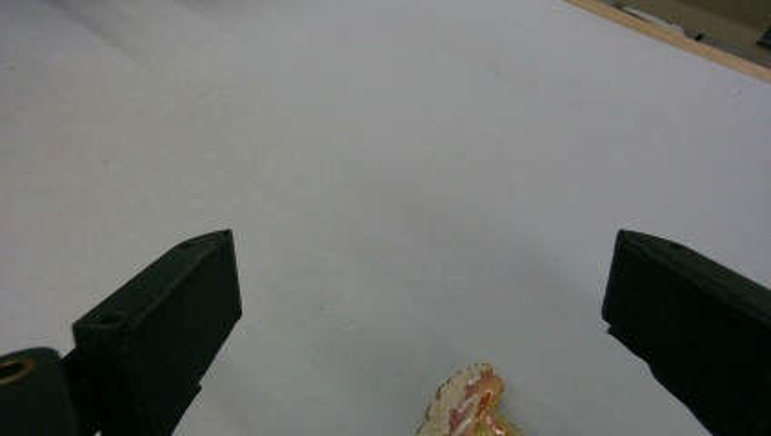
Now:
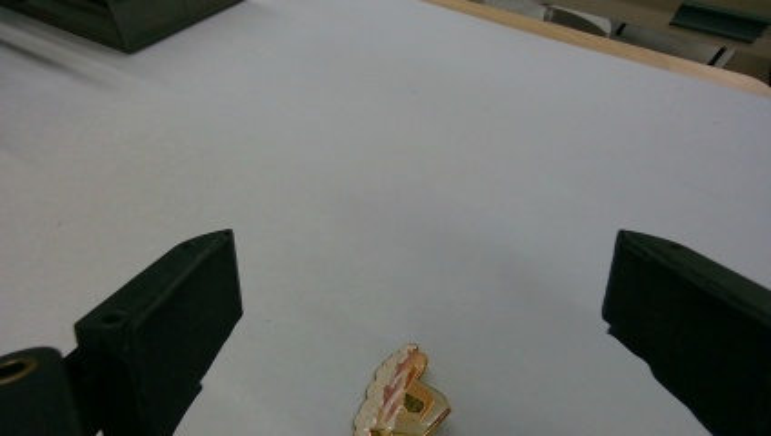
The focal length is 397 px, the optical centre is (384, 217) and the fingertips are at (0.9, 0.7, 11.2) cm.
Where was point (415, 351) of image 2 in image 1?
[488, 373]
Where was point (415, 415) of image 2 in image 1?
out of view
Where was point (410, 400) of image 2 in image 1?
[482, 431]
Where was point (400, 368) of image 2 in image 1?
[471, 390]
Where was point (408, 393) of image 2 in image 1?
[480, 423]
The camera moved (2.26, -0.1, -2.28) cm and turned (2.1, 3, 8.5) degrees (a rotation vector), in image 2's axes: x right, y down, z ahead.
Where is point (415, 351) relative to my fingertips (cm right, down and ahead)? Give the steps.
Same point in image 1: (488, 373)
Lens distortion: small
With the camera's turn undone = (488, 373) rotated by (-2.1, -3, -8.5) degrees = (490, 372)
Disparity in x = 490 − 415 = 75 px
Pixels from centre = 490 − 384 = 106 px
Depth = (focal length × move right − pixels from centre × move ahead) ÷ disparity = (397 × 2.26 − 106 × (-2.28)) ÷ 75 = (897.22 − (-241.68)) ÷ 75 = 1138.9 ÷ 75 = 15.2 cm
Right of the camera = (x − centre x) × depth ÷ focal length = (415 − 384) × 15.2 ÷ 397 = 1.2 cm
Down from the camera = (y − centre y) × depth ÷ focal length = (351 − 217) × 15.2 ÷ 397 = 5.1 cm
Offset = (right, down, depth) − fingertips = (1.2, 5.1, 15.2) − (0.9, 0.7, 11.2) = (0.3, 4.4, 4.0) cm
If I closed now, would that point be between the fingertips? no
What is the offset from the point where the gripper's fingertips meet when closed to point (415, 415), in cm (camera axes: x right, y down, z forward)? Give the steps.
Same point in image 1: out of view, so can't triangulate
Estimated depth ≈ 13.0 cm
Right of the camera = (x − centre x) × depth ÷ focal length = (415 − 384) × 13.0 ÷ 397 = 1.0 cm
Down from the camera = (y − centre y) × depth ÷ focal length = (415 − 217) × 13.0 ÷ 397 = 6.5 cm
Offset = (right, down, depth) − fingertips = (1.0, 6.5, 13.0) − (0.9, 0.7, 11.2) = (0.1, 5.8, 1.8) cm
If I closed now, would that point be between the fingertips? no
